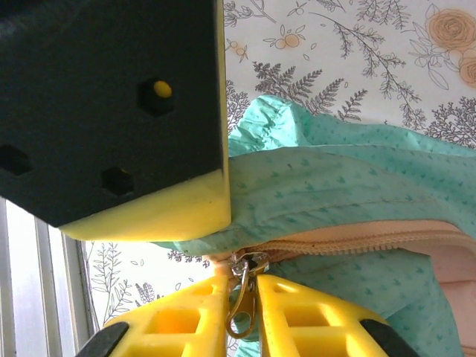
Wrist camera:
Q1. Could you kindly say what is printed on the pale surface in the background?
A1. Flowers, leaves and fern-like sprigs

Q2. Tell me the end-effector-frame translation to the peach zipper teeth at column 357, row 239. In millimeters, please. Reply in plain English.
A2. 38mm to the right, 12mm up and 9mm forward from the fingertips.

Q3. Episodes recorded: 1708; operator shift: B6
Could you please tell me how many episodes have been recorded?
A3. 1708 episodes

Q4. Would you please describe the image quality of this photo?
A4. The photo is bright but somewhat soft and grainy, with washed-out light areas.

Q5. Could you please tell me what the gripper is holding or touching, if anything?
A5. The yellow gripper fingers appear to be at the metal zipper pull.

